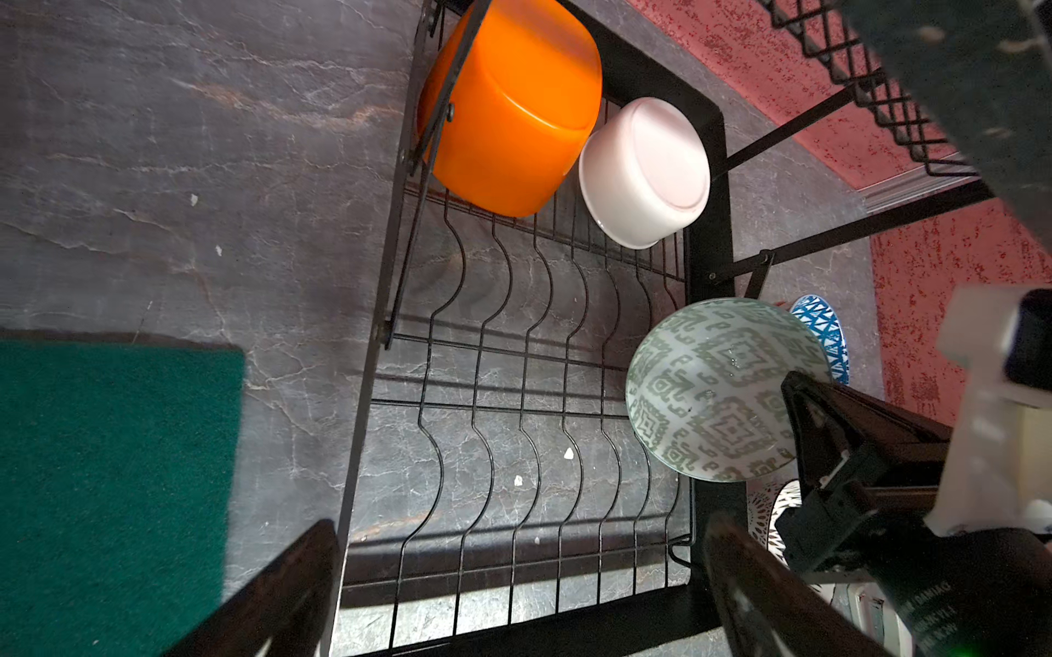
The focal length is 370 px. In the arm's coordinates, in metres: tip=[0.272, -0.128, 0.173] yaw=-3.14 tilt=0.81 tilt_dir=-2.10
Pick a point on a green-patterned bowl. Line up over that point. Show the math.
Green-patterned bowl: at (714, 359)
Going straight down, the gripper lands at: (396, 462)
Error right in the image ≈ 0.203 m
Error up in the image ≈ 0.063 m
Image right, in the arm's axes = (cos(yaw), sin(yaw)) = (cos(-3.14), sin(-3.14)) = (-1.000, -0.002)
Image up, in the arm's axes = (-sin(yaw), cos(yaw)) = (0.002, -1.000)
Move = error right * image right + error up * image up = 0.203 * (-1.000, -0.002) + 0.063 * (0.002, -1.000) = (-0.203, -0.063) m
New position = tip + move = (0.272, -0.128) + (-0.203, -0.063) = (0.069, -0.191) m
Distance to move = sqrt((-0.203)^2 + (-0.063)^2) = 0.213 m
Lined up before the move (within 0.02 m)? 0.213 >= 0.02, so no
